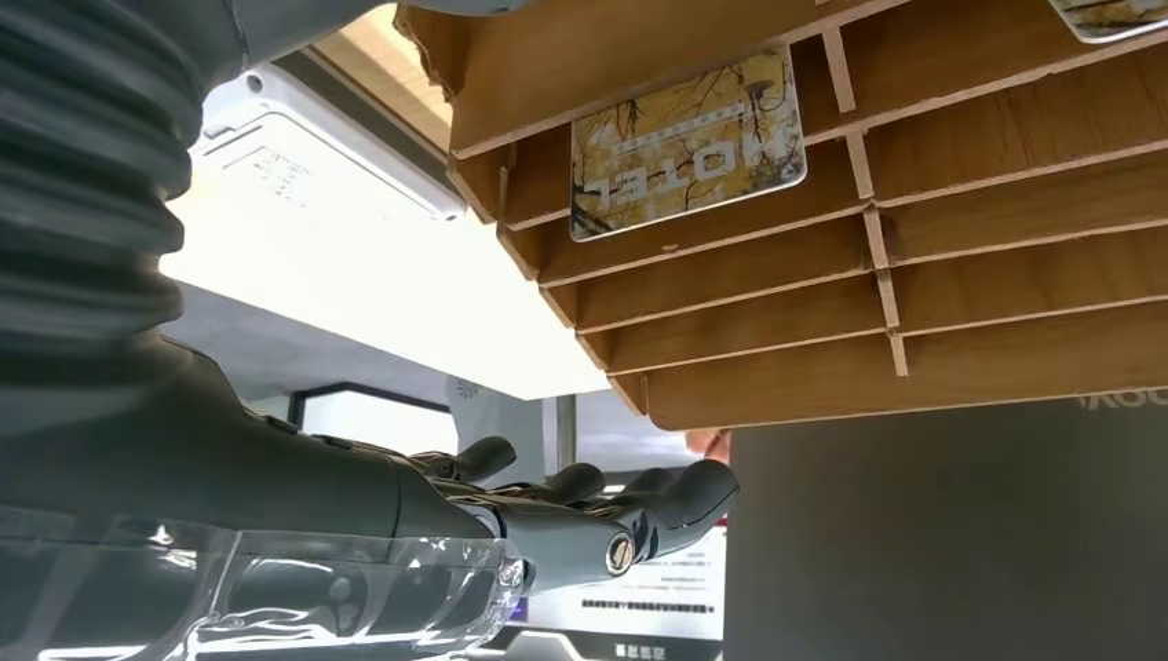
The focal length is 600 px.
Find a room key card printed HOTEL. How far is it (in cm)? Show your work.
Pixel: (692, 148)
Endpoints: (572, 174), (798, 113)
Apparent size = sqrt((798 - 572)^2 + (174 - 113)^2) = 234 px
Physical size: about 5.2 cm
Depth = focal length * physical size / apparent size = 600 * 5.2 / 234 = 13.3 cm
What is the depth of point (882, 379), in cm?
20.4
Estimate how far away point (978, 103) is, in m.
0.14
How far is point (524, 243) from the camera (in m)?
0.19
